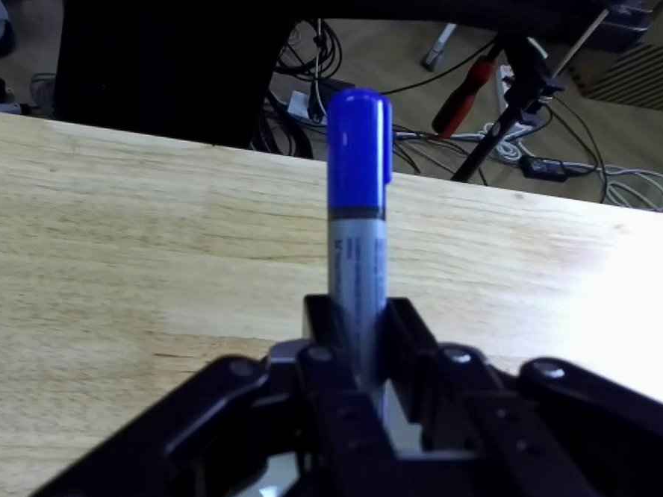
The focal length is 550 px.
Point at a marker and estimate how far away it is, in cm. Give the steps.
Position in the image: (356, 258)
Edges: (328, 237), (386, 238)
Span in pixels = sqrt((386 - 328)^2 + (238 - 237)^2) = 58 px
Actual span: about 1.7 cm
Distance from the camera = focal length * actual span / span in pixels = 550 * 1.7 / 58 = 16.1 cm
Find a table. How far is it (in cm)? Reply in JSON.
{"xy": [5, 314], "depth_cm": 25.8}
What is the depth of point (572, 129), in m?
1.796
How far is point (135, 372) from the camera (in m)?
0.259
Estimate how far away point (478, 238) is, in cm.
37.1
